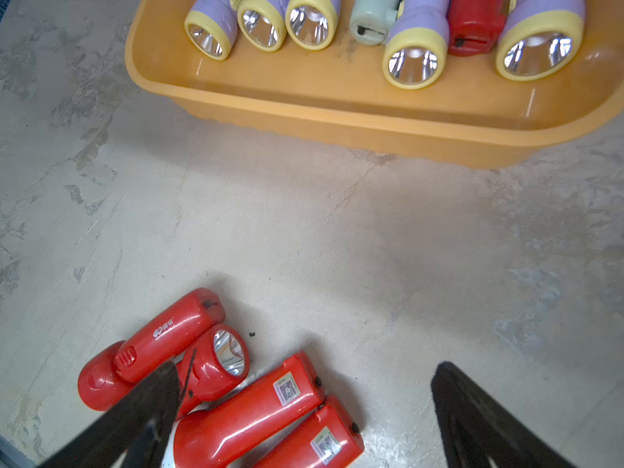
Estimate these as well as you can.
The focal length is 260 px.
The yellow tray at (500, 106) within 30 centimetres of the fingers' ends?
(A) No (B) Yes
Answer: B
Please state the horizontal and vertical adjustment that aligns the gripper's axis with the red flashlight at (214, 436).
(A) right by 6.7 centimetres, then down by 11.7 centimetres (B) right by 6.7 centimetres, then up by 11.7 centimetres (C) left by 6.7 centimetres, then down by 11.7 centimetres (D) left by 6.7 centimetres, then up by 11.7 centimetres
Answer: C
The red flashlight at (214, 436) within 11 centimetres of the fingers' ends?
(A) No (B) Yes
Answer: A
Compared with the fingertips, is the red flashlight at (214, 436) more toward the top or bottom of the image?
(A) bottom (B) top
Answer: A
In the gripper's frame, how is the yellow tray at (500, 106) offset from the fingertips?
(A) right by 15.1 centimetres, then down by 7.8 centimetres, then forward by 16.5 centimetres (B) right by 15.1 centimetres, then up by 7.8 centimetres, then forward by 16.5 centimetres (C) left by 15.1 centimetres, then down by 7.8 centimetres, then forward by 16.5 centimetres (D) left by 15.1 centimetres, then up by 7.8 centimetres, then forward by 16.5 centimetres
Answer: B
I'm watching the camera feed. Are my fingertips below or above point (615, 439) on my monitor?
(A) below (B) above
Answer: B
